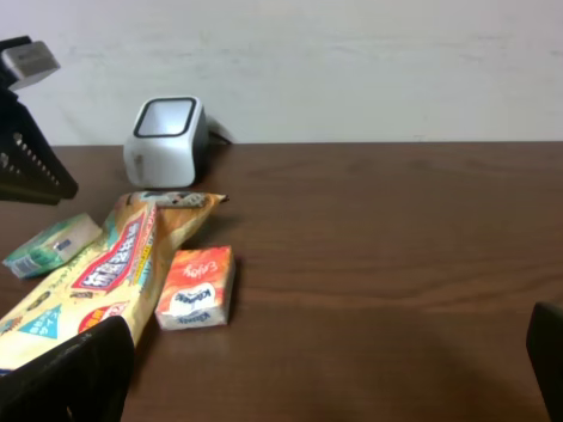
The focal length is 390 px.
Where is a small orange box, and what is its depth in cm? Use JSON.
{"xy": [194, 306], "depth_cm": 28.8}
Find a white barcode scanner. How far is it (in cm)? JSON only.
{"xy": [164, 147], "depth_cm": 47.4}
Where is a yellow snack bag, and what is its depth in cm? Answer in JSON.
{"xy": [105, 285], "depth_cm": 30.2}
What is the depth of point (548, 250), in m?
0.367
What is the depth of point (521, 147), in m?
0.569
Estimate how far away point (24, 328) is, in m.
0.276
